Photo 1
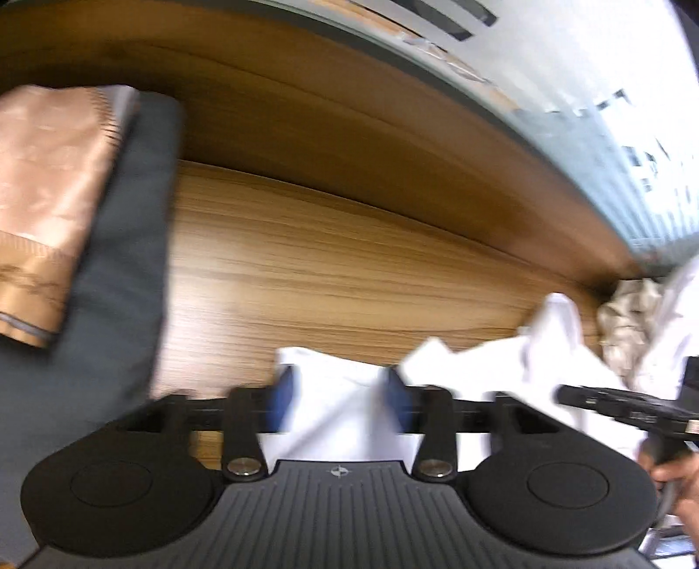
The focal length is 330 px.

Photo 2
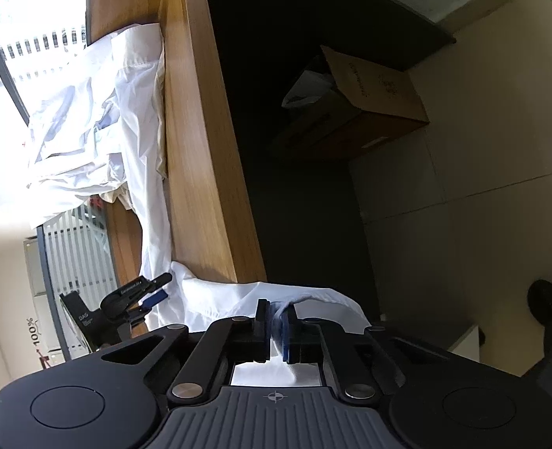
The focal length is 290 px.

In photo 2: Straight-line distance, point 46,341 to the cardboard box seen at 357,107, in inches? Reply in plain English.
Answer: 99.6 in
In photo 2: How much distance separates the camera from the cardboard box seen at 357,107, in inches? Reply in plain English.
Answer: Somewhere near 23.1 in.
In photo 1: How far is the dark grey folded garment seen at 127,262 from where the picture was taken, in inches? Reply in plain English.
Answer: Depth: 5.2 in.
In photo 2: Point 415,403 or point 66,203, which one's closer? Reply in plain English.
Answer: Point 415,403 sits closer.
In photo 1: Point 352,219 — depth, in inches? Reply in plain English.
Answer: Point 352,219 sits about 10.6 in away.
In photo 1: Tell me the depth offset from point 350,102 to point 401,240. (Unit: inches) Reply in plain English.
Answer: Around 4.7 in, I think.
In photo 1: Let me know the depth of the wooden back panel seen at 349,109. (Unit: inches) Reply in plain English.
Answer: Somewhere near 7.0 in.
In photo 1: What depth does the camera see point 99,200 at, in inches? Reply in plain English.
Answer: Depth: 4.8 in.
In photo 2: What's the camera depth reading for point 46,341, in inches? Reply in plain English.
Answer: 65.3 in, roughly.
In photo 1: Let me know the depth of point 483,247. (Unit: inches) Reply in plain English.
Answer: 13.8 in.
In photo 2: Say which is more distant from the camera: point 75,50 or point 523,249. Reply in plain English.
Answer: That's point 523,249.
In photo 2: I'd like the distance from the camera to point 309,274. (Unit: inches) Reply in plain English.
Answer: It's 38.4 in away.
